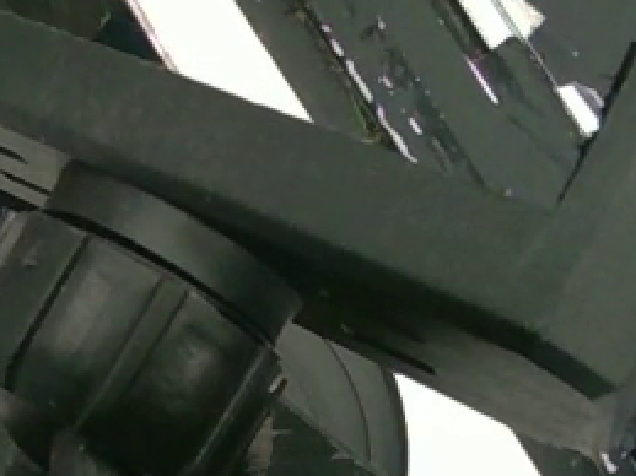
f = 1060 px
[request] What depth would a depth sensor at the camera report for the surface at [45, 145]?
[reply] 0.105 m.
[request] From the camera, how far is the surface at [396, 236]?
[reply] 0.095 m.
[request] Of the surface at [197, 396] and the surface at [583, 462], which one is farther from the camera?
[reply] The surface at [583, 462].
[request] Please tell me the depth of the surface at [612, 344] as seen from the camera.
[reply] 0.092 m.
